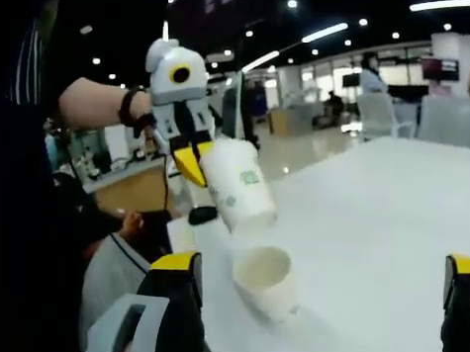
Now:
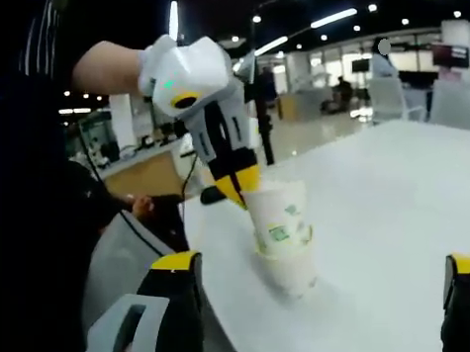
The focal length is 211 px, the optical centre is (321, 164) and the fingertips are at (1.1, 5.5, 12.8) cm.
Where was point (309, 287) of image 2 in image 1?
[290, 313]
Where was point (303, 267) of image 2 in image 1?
[285, 292]
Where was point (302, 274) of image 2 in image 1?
[283, 299]
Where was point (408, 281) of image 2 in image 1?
[395, 305]
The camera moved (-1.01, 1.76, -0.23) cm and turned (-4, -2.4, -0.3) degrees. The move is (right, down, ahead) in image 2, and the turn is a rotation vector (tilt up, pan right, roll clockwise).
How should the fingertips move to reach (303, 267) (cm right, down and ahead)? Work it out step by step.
In image 1: (285, 292)
Lens distortion: too large to triangulate
Depth by eye ≈ 21.6 cm
Right of the camera ≈ -2.0 cm
Down from the camera ≈ 11.5 cm
Offset = (right, down, depth) - fingertips = (-2.0, 11.5, 21.6) - (1.1, 5.5, 12.8) = (-3.1, 6.0, 8.8) cm
Between the fingers? no
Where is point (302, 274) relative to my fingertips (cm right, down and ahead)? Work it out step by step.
In image 1: (283, 299)
Lens distortion: too large to triangulate
Depth by eye ≈ 21.8 cm
Right of the camera ≈ -2.2 cm
Down from the camera ≈ 12.6 cm
Offset = (right, down, depth) - fingertips = (-2.2, 12.6, 21.8) - (1.1, 5.5, 12.8) = (-3.3, 7.1, 9.0) cm
Between the fingers? no
